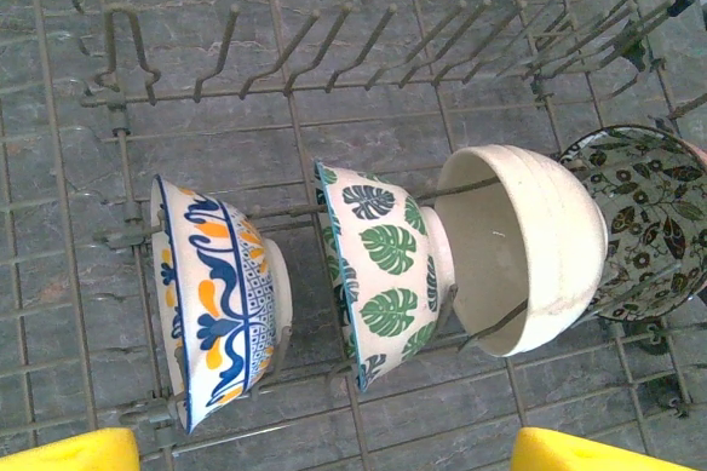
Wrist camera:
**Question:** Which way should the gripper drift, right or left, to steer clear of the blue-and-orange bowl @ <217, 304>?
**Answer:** Right.

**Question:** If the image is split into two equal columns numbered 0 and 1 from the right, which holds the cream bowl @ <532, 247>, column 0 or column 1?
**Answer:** Column 0.

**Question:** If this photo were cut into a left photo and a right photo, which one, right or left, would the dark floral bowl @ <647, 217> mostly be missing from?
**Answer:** Left.

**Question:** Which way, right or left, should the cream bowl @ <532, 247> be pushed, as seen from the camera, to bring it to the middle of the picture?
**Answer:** Left.

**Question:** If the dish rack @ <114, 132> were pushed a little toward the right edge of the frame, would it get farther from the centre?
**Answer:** No.

